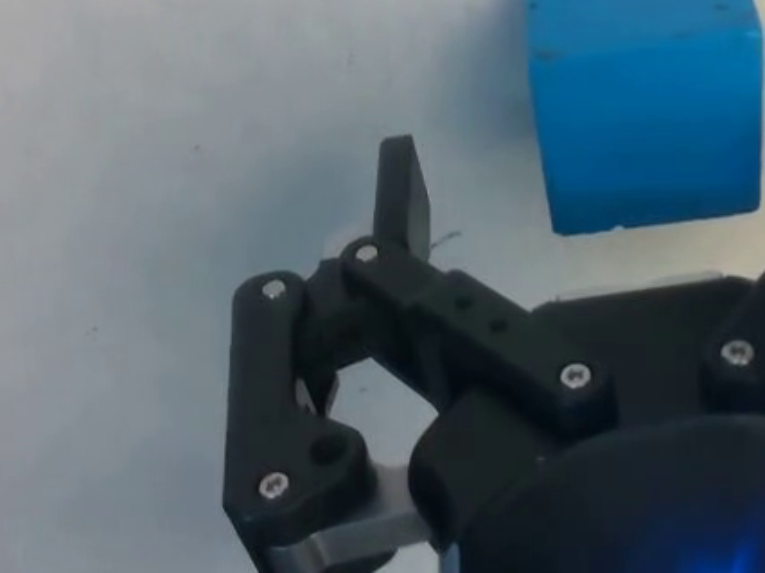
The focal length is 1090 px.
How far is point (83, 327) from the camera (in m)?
0.357
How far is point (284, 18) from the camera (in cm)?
28.4
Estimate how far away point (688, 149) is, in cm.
24.7
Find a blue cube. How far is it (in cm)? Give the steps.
Pixel: (643, 79)
Edge pixels: (531, 101), (764, 68)
Size in pixels = √((764 - 531)² + (101 - 68)²) = 235 px
Physical size ≈ 5.0 cm
Depth = focal length · physical size / size in pixels = 1090 · 5.0 / 235 = 23.2 cm
